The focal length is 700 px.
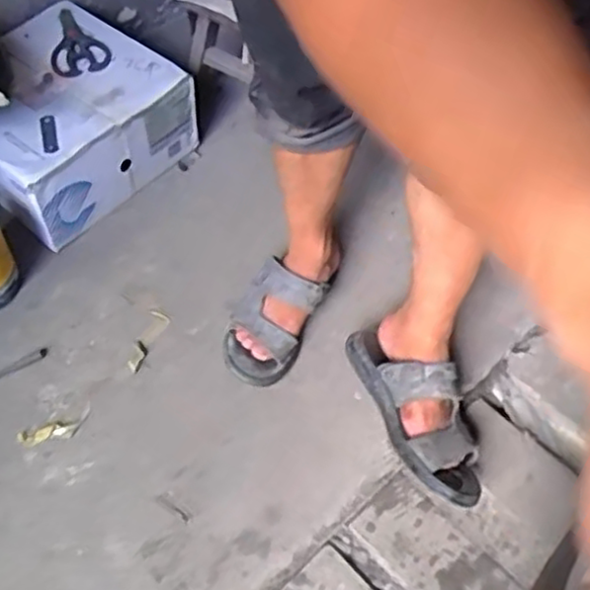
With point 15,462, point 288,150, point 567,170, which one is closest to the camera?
point 567,170

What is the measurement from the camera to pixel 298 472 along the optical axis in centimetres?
93.0

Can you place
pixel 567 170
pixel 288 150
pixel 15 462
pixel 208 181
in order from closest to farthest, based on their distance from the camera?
pixel 567 170 < pixel 288 150 < pixel 15 462 < pixel 208 181

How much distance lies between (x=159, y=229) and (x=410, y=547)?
0.592 m

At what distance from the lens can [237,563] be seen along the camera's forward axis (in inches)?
34.03

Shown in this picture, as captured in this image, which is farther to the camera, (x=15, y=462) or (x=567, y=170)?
(x=15, y=462)

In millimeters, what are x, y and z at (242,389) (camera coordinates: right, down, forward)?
(-75, 132, 1000)

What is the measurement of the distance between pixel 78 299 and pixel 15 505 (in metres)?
0.303

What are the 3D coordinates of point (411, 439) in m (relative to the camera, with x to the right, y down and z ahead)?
(0.138, 0.172, 0.881)

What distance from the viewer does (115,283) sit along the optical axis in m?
1.065

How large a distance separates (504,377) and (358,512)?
29.3 cm

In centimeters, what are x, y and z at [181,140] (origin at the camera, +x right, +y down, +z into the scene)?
(-19.8, -26.9, 119.4)

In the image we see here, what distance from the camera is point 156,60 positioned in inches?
43.81

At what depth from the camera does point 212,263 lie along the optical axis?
1.107 meters

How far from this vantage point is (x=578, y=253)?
227 mm

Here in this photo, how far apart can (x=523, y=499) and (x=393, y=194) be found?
0.492 m

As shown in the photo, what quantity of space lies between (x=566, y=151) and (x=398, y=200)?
3.030ft

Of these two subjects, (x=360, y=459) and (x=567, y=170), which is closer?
(x=567, y=170)

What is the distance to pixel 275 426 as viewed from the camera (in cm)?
96.2

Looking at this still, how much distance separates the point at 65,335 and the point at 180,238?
0.238 meters

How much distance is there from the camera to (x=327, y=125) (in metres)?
0.755

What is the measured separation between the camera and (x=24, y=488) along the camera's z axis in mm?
901

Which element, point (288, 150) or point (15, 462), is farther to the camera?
point (15, 462)
